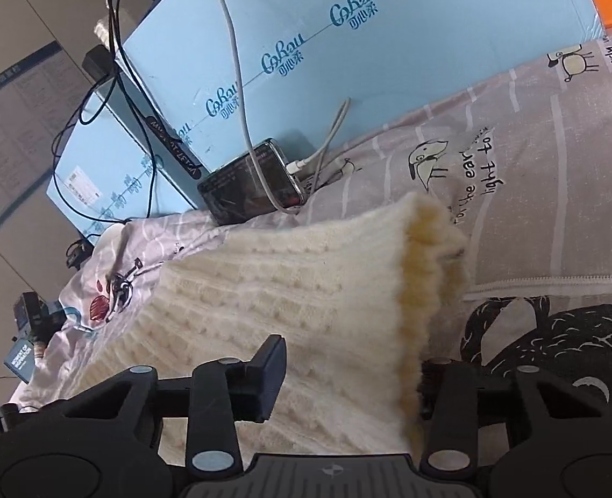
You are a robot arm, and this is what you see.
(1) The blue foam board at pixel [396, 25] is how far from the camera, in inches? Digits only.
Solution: 12.7
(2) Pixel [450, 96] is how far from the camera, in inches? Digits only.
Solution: 13.8
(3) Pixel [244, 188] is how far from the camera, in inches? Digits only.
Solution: 17.4
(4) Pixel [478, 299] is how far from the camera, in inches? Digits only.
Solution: 6.8
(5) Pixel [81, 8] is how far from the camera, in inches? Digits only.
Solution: 86.7
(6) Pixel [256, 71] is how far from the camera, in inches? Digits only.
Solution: 15.1
